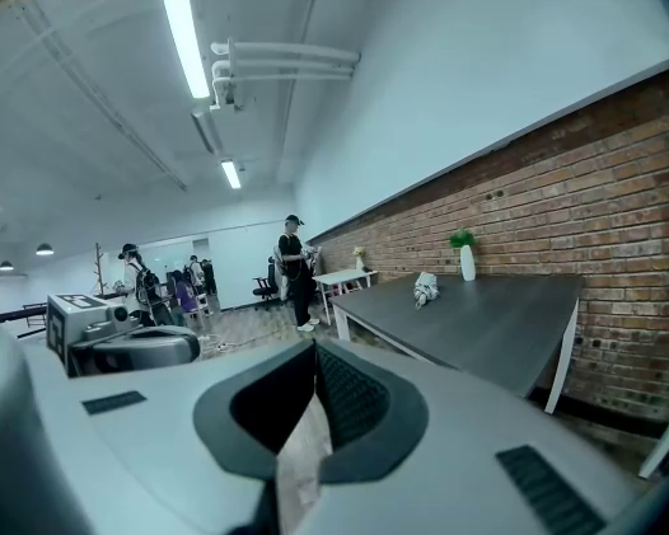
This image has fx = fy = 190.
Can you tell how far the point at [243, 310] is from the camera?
About 443 centimetres.
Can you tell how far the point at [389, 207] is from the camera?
About 178 centimetres.
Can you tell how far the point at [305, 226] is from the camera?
About 439 centimetres.
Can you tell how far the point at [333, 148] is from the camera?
About 223 centimetres.
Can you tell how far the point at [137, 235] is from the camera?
About 358 centimetres.
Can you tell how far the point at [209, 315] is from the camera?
About 409 centimetres.
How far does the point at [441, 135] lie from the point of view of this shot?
About 92 centimetres.
